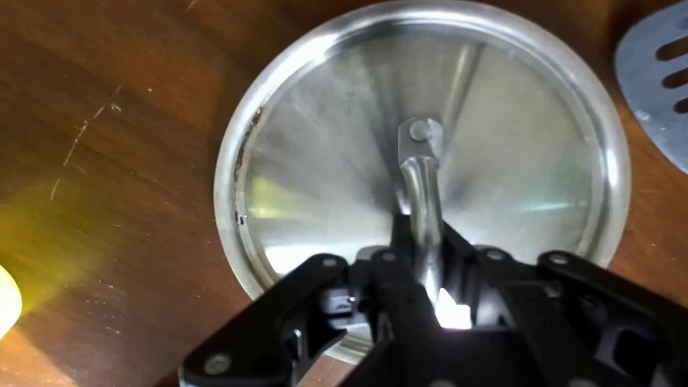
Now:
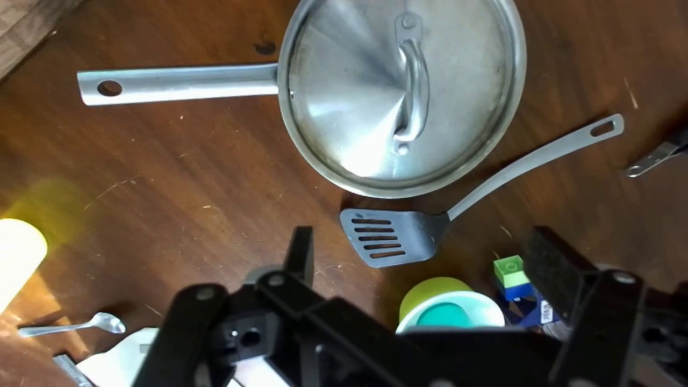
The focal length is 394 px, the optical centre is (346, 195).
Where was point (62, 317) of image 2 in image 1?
out of view
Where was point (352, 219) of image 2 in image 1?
[661, 52]
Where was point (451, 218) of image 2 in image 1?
out of view
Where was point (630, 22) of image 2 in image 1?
out of view
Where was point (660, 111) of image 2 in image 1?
out of view
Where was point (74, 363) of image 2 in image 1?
out of view
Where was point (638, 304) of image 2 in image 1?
on the gripper
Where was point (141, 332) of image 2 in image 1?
out of view
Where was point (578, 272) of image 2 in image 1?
on the gripper
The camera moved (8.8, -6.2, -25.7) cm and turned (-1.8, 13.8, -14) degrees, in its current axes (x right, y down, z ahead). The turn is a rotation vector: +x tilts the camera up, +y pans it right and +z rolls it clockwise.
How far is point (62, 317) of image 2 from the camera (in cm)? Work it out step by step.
Same point in image 1: out of view, so can't triangulate
Depth by eye ~ 47.1 cm
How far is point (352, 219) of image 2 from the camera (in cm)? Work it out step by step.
Same point in image 1: (661, 52)
Lens distortion: small
Without the rotation = (661, 52) rotated by (1.8, -13.8, 14) degrees = (552, 119)
Parallax in x = 552 - 352 = 200 px
Pixels from centre = 552 - 346 = 206 px
Depth = (focal length * move right - pixels from centre * move ahead) / parallax = (394 * 8.8 - 206 * (-25.7)) / 200 = (3467.2 - (-5294.2)) / 200 = 8761.4 / 200 = 43.8 cm
